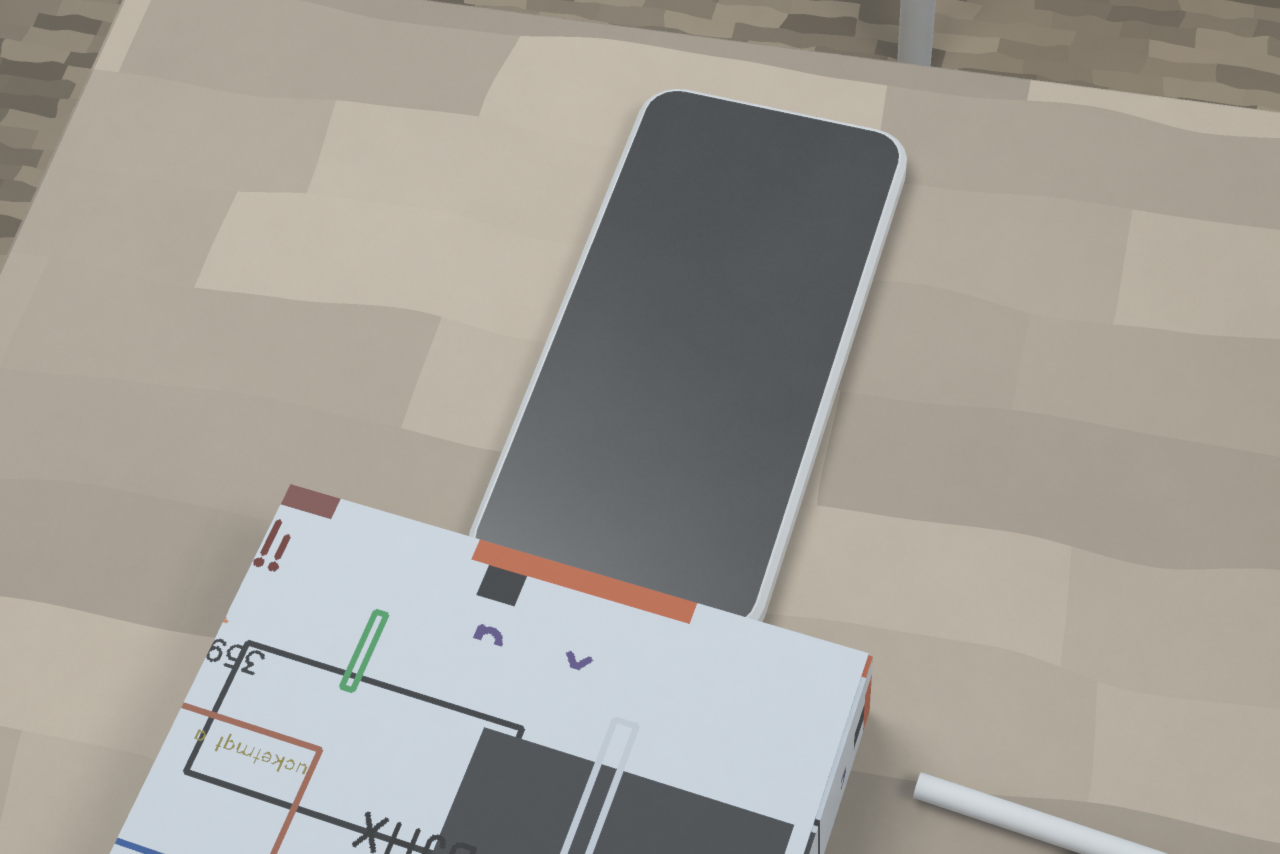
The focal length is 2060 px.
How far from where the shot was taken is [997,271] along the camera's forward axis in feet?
1.686

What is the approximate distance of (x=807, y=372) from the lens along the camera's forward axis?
494 millimetres

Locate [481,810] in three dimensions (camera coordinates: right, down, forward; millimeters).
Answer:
(-32, 78, 420)

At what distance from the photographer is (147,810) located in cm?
42.5

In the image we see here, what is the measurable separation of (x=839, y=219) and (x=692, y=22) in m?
1.296

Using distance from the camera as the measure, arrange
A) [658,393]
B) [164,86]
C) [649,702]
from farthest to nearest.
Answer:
[164,86]
[658,393]
[649,702]

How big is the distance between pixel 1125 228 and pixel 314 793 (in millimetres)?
245

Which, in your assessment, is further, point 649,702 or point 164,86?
point 164,86

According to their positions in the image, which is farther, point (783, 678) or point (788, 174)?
point (788, 174)

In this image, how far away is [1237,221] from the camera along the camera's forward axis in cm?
51.6

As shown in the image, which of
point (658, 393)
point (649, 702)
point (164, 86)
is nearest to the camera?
point (649, 702)

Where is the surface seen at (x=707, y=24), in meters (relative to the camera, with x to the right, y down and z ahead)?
(0.058, -0.347, 1.774)

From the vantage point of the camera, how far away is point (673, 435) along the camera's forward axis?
0.488 meters

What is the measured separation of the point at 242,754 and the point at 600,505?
10.2 centimetres

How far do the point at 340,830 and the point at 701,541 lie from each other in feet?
0.353

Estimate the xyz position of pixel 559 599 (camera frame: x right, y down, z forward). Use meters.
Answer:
(-0.017, 0.037, 0.443)

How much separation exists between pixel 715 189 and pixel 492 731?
16.3 cm

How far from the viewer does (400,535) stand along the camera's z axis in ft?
1.487

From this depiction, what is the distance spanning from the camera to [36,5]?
6.041 ft

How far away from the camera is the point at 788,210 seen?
518mm

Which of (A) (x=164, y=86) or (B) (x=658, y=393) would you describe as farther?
(A) (x=164, y=86)

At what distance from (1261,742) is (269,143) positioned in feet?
0.964

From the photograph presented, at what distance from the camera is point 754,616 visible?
46.4cm
